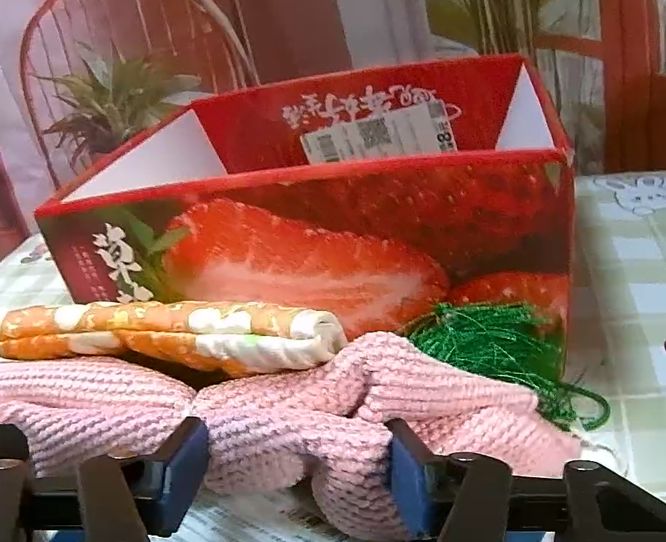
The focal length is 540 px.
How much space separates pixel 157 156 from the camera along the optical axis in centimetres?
42.2

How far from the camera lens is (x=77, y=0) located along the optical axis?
1.928ft

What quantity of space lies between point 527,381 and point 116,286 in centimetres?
23.7

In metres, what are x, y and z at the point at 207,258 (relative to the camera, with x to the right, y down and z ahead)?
(-0.066, -0.007, 0.280)

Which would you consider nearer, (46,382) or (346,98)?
(46,382)

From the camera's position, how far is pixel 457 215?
0.754 ft

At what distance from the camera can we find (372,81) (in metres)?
0.424

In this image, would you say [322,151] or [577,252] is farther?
[322,151]

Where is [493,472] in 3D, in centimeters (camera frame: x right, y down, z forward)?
(2.8, 3.4, 8.7)

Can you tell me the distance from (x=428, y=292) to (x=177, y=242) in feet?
0.434

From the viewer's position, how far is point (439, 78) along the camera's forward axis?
408 millimetres

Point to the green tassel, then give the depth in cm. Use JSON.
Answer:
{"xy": [496, 341], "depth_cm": 23.5}

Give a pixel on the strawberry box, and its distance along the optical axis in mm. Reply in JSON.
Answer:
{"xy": [321, 239], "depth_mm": 256}

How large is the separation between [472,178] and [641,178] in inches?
13.52

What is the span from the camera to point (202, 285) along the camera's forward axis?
29.2 centimetres

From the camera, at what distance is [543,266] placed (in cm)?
23.2

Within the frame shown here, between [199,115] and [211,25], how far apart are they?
164 millimetres

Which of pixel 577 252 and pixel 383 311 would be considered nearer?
pixel 383 311

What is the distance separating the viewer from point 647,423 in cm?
22.8
